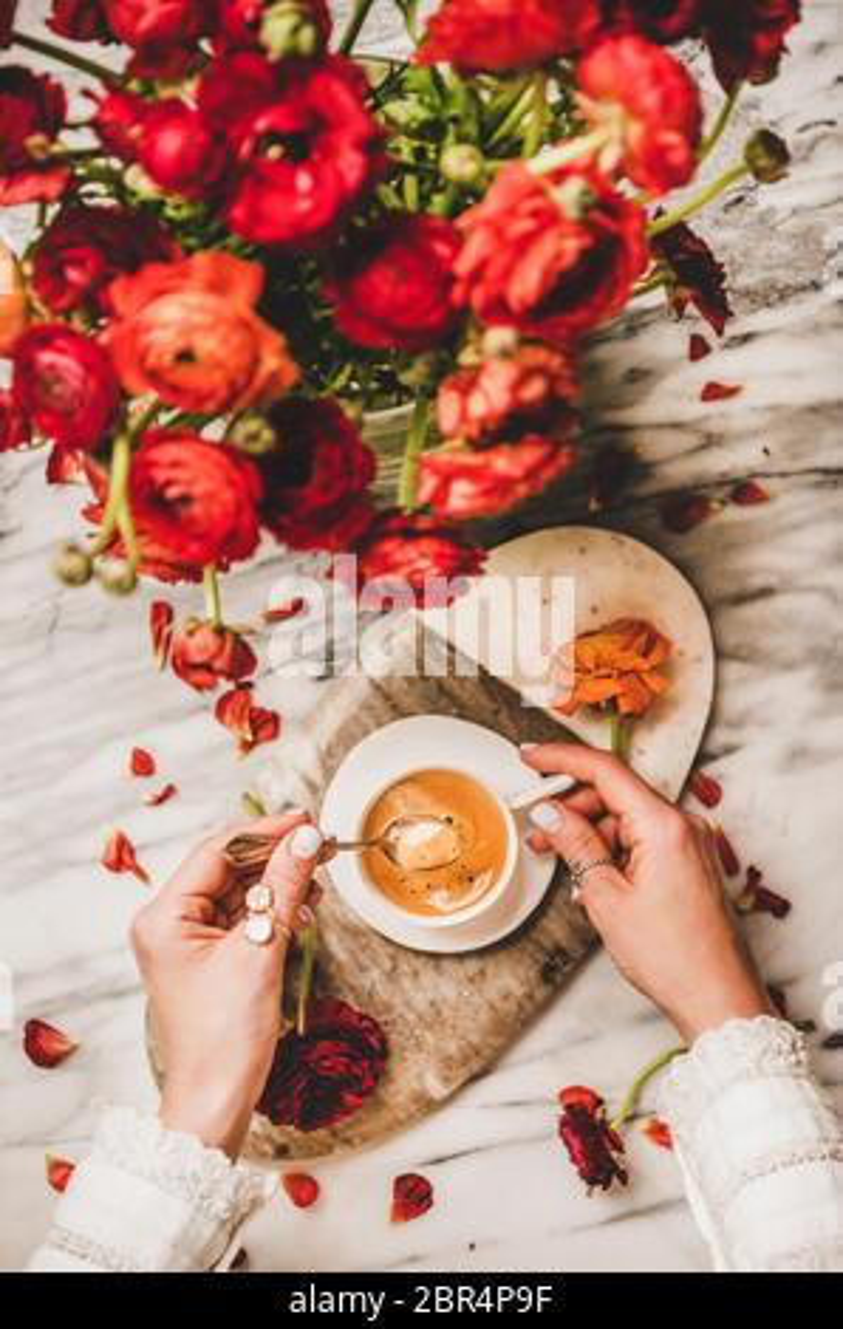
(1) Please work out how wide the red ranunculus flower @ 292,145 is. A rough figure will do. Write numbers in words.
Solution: seven centimetres
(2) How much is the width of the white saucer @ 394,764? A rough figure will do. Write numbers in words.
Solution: twelve centimetres
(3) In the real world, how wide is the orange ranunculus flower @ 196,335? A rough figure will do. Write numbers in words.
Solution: seven centimetres
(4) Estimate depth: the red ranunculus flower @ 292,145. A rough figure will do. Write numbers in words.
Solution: seventy-one centimetres
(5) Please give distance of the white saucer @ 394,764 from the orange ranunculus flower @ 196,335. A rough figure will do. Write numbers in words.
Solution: thirty-eight centimetres
